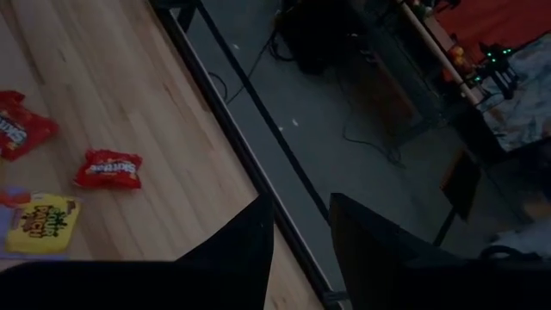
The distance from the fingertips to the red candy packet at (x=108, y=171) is 36.8 centimetres.
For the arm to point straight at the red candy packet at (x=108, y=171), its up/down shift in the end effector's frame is 9.9 centimetres down.
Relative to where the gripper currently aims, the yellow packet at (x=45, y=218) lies 28.7 centimetres to the left and 12.8 centimetres down.
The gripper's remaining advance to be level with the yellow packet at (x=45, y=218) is 18.5 centimetres.
